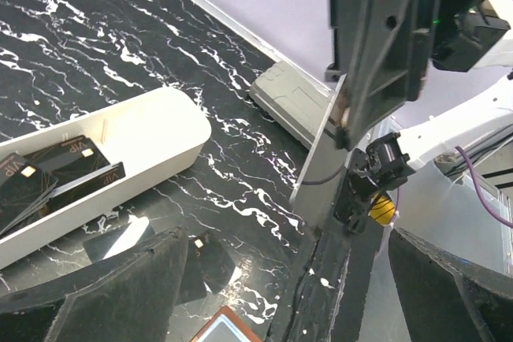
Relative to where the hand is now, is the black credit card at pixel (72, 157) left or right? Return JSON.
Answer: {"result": "left"}
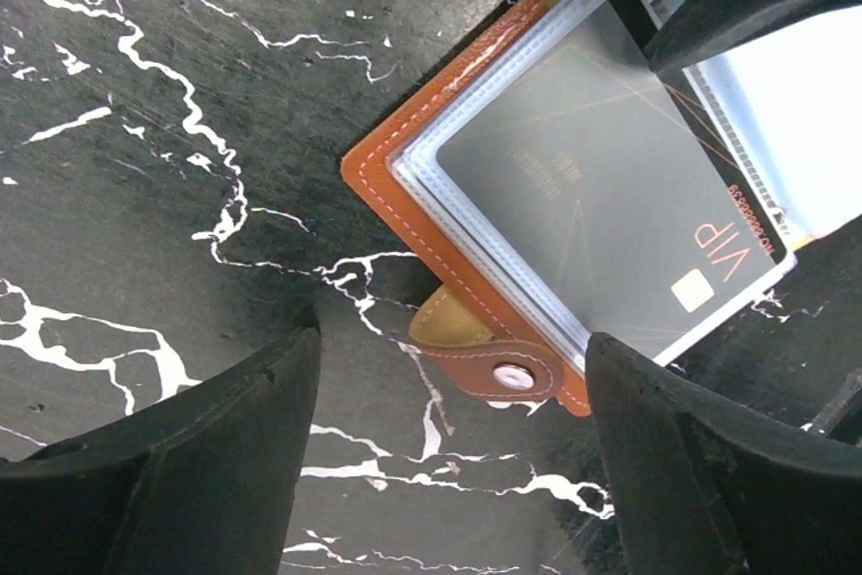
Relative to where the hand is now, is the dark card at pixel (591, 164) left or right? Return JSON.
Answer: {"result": "right"}
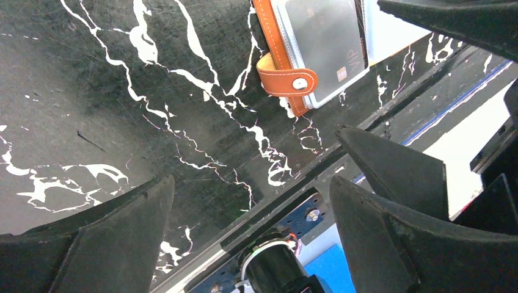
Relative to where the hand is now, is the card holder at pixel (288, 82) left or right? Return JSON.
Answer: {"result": "right"}
